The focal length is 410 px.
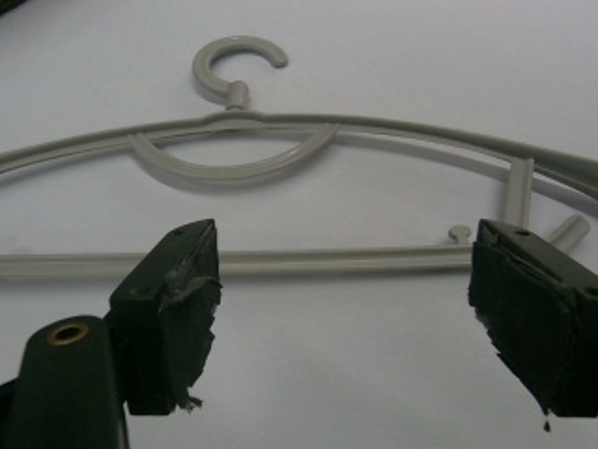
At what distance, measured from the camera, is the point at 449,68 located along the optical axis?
0.269m

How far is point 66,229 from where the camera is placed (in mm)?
217

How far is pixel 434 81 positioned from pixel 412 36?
0.051 m

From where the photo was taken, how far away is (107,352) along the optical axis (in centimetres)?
6.4

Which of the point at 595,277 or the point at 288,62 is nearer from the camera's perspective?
the point at 595,277

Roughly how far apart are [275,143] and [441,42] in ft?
0.486

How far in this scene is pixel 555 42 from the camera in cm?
27.8

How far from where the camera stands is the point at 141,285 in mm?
73

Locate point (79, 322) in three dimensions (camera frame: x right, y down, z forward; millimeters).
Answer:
(-38, 17, 71)

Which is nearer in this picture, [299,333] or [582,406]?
[582,406]

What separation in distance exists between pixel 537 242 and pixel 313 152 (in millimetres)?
157

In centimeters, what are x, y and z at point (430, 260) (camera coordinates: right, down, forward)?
(6.2, 1.7, 18.9)

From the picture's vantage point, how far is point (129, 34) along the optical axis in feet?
1.014

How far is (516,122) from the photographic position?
240 mm

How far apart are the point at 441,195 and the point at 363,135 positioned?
0.195 ft

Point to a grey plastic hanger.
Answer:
(279, 163)

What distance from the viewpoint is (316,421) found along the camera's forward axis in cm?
15.8

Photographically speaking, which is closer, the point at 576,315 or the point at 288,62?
the point at 576,315
